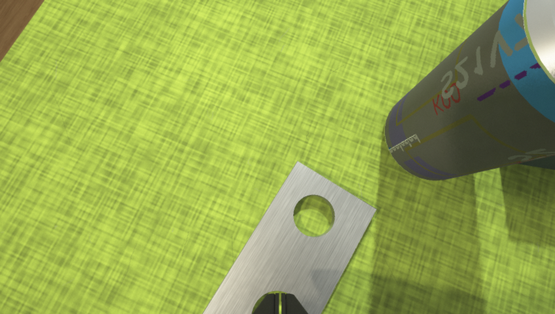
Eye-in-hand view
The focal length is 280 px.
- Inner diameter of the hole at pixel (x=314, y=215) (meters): 0.027
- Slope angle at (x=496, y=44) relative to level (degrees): 90
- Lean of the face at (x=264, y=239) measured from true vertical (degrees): 90
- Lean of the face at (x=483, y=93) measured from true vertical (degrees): 0
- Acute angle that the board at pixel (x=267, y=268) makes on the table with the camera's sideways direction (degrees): 58
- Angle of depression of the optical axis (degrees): 77
